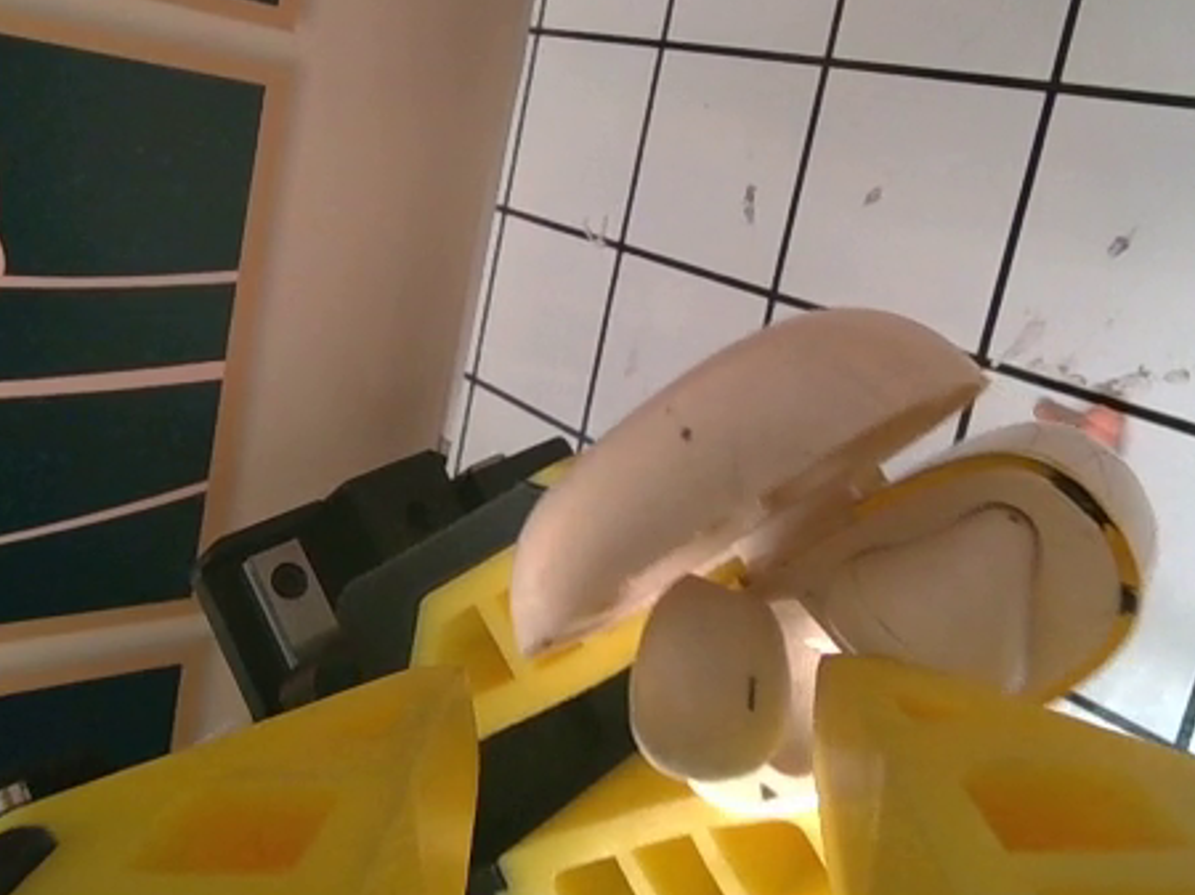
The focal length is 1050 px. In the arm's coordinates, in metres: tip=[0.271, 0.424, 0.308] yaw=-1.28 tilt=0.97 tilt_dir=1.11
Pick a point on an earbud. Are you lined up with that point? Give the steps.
Earbud: pixel (713, 678)
Going straight down, the gripper lands at: (660, 712)
Offset right in the picture ≈ 0.004 m
Offset up in the picture ≈ 0.003 m
Picture right, in the arm's axes = (cos(yaw), sin(yaw)) = (cos(-1.28), sin(-1.28)) = (0.287, -0.958)
Picture up, in the arm's axes = (-sin(yaw), cos(yaw)) = (0.958, 0.287)
Move = offset right × picture right + offset up × picture up = 0.004 × (0.287, -0.958) + 0.003 × (0.958, 0.287) = (0.004, -0.003) m
New position = tip + move = (0.271, 0.424) + (0.004, -0.003) = (0.275, 0.421) m
Length of the move = √(0.004² + (-0.003)²) = 0.005 m
Lined up (within 0.02 m)? 0.005 < 0.02, so yes
